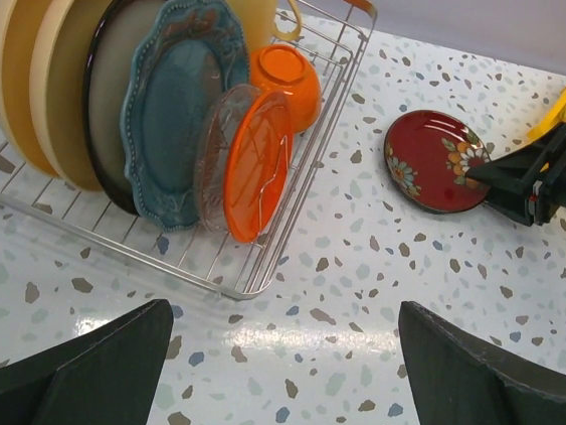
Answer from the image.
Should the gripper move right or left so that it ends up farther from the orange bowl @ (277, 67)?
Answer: Right
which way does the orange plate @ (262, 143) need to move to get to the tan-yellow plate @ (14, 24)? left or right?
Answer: Left
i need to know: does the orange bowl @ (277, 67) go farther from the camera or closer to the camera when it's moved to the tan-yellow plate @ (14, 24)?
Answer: Closer
